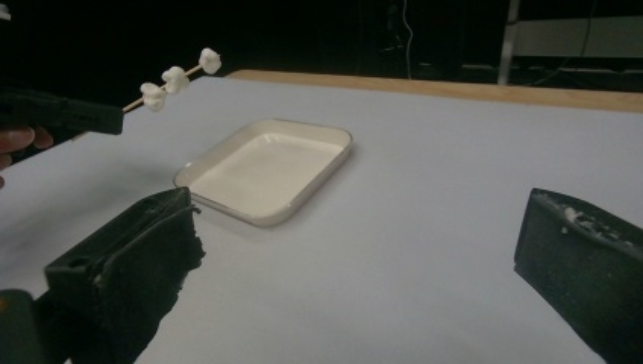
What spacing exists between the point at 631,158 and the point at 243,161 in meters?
0.362

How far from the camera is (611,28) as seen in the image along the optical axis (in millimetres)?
1303

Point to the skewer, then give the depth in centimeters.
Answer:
[170, 81], 29.2 centimeters

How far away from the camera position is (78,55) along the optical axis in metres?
0.870

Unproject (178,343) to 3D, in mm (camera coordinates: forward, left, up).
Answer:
(207, 90, -102)

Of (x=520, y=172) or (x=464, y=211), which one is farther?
(x=520, y=172)

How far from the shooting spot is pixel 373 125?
1.295ft

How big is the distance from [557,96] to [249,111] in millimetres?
409

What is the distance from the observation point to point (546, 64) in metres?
1.707

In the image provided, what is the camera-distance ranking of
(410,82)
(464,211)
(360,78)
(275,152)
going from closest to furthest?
(464,211)
(275,152)
(410,82)
(360,78)

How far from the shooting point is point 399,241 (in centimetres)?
24.3

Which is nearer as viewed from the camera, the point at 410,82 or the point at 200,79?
the point at 410,82

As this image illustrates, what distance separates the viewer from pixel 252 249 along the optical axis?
263 millimetres

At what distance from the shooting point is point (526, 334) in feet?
0.577

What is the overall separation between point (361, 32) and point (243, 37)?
0.541m

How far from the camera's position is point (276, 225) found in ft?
0.923

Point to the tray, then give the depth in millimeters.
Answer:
[266, 172], 350 millimeters

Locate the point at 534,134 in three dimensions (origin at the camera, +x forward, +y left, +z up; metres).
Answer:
(0.324, -0.211, 0.047)

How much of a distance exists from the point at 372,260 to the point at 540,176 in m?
0.163
